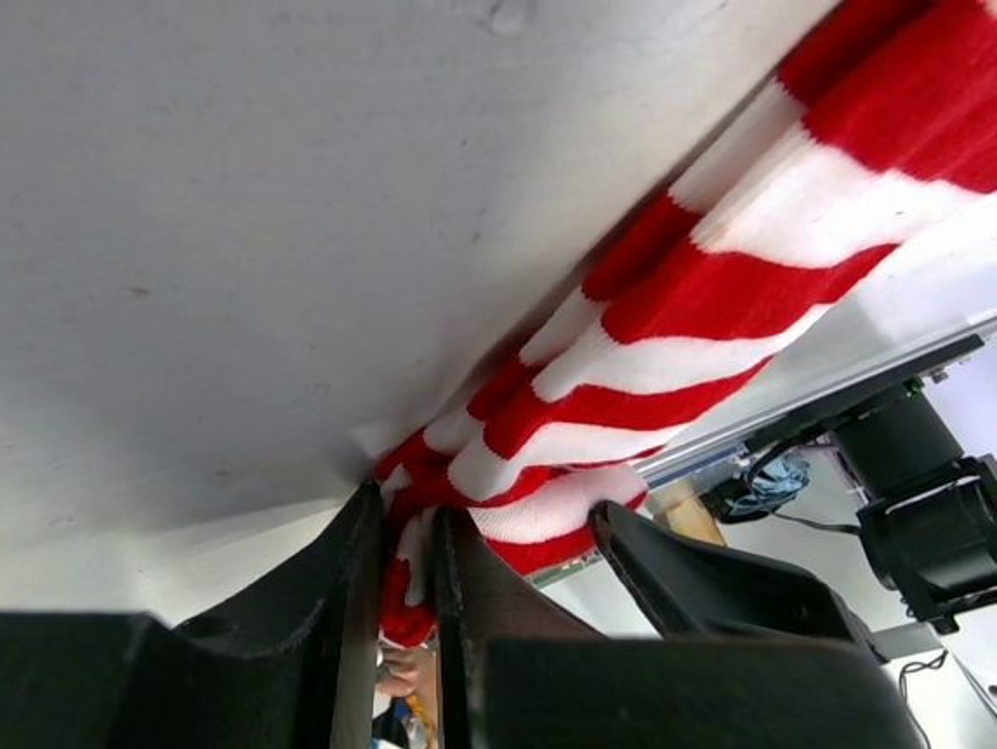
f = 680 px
Can you tell how far the fabric near (864,146) is from the camera, in centimetres? Number only.
7.2
left or right of the gripper, the fabric near (864,146)?
right
